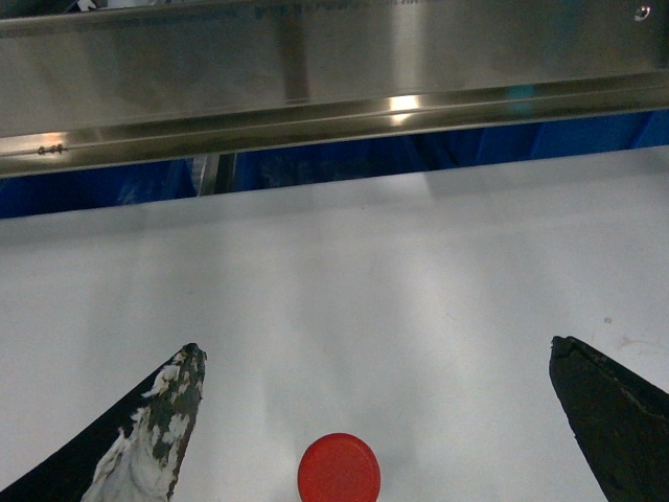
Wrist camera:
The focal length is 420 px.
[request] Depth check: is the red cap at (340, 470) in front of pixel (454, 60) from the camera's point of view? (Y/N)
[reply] Y
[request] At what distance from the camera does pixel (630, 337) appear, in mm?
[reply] Roughly 307 millimetres.
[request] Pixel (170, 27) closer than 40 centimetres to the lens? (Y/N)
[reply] Y
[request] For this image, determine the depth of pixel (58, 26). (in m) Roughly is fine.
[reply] Its depth is about 0.23 metres.
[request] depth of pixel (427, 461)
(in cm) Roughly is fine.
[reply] Its depth is about 26 centimetres.
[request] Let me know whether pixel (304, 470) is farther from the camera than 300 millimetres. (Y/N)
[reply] N
